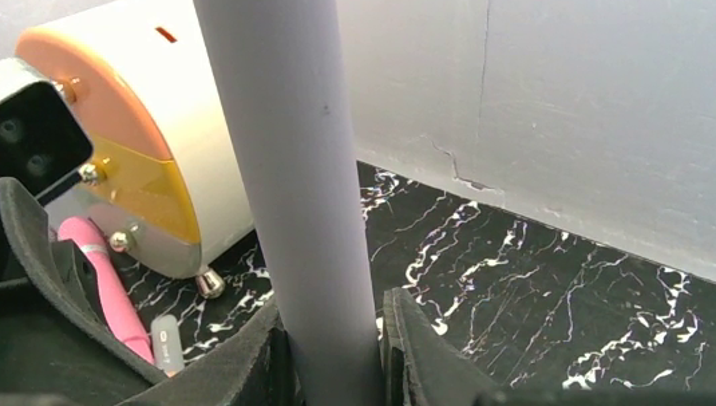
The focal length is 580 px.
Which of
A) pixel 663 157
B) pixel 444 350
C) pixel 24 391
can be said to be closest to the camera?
pixel 444 350

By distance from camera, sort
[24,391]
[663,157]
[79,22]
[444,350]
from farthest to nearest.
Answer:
[663,157]
[79,22]
[24,391]
[444,350]

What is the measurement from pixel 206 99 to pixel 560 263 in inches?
13.92

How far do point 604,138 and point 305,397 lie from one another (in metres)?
0.50

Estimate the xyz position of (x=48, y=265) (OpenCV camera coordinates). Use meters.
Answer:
(-0.089, 0.018, 0.169)

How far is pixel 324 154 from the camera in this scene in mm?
87

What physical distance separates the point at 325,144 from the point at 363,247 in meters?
0.02

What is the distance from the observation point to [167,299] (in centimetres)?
56.7

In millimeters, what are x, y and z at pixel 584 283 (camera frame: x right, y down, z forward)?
(210, 75, 529)

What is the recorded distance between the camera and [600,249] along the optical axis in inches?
22.11

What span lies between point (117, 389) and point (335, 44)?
0.374 ft

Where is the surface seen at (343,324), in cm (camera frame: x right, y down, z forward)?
(-0.3, 2.2, 10.5)

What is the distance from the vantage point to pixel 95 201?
562mm

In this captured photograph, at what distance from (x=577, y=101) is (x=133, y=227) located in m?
0.43

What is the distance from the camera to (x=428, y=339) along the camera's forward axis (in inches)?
4.06

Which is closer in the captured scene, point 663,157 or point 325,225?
point 325,225

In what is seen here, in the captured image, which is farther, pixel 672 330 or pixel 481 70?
pixel 481 70

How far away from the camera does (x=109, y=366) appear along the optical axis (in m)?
0.15

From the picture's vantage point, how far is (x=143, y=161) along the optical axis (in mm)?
455

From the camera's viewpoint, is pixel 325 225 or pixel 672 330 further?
pixel 672 330

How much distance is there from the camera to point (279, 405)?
0.348 ft

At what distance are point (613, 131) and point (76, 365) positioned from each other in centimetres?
50.0

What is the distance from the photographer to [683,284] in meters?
0.51
